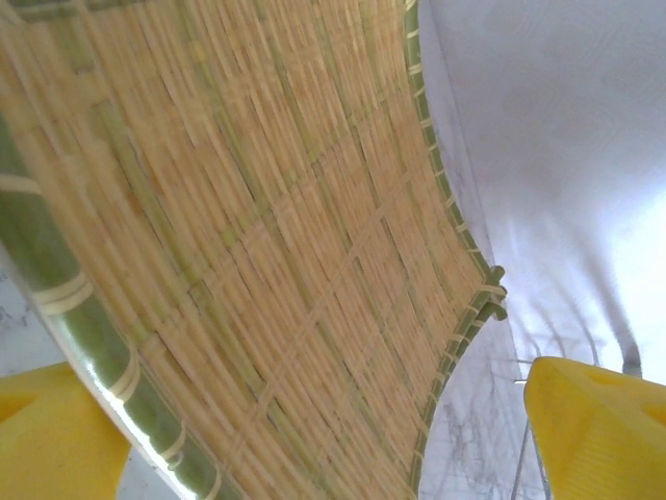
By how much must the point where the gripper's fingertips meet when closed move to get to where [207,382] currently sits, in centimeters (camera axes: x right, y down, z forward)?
(-3.7, 1.0, 2.4)

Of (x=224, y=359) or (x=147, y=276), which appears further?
(x=224, y=359)

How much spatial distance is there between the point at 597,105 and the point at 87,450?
0.358 m

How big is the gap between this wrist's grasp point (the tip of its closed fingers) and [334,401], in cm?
7.9

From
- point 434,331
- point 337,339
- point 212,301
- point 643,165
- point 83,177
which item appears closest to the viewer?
point 83,177

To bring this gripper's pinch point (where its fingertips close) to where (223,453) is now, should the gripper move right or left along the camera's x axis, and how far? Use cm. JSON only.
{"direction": "left", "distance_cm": 3.3}

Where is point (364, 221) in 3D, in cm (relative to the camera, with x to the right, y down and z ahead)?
(1.6, -1.3, 19.7)

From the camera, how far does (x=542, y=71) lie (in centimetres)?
30.5

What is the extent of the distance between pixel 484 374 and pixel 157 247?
345 mm

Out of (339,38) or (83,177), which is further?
(339,38)

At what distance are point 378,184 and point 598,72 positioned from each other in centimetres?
20.6

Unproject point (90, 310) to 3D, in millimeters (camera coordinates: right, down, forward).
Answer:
(-43, 11, 71)

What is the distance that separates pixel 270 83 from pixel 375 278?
101 millimetres

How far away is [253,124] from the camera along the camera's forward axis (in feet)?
0.461

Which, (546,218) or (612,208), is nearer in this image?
(612,208)

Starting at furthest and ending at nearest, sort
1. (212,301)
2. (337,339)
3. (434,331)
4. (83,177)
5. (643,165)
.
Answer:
(643,165) → (434,331) → (337,339) → (212,301) → (83,177)

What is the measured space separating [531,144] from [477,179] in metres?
0.056

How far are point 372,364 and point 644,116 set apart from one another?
0.881ft

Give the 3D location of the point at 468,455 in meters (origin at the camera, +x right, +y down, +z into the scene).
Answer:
(0.113, 0.171, 0.333)

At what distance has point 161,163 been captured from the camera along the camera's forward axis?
108 mm

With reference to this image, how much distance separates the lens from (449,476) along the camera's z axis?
30.1cm

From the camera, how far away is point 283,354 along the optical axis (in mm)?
147

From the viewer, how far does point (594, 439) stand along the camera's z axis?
0.234 ft

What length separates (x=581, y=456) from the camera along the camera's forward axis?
7.5 centimetres

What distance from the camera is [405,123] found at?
22.7 centimetres

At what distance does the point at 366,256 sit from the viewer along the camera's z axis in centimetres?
19.7

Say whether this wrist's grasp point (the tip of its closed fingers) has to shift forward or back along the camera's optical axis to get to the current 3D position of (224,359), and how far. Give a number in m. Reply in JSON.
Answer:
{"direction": "forward", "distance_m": 0.030}
